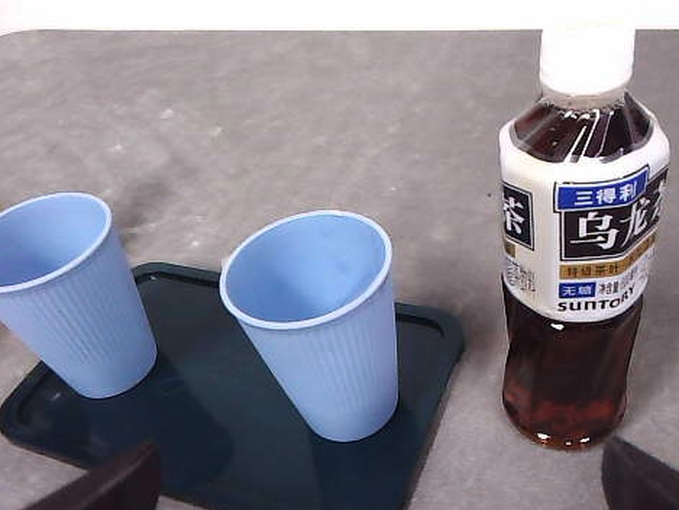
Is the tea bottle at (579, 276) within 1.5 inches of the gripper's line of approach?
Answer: No.
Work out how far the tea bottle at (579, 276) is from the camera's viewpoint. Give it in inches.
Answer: 10.0 inches.
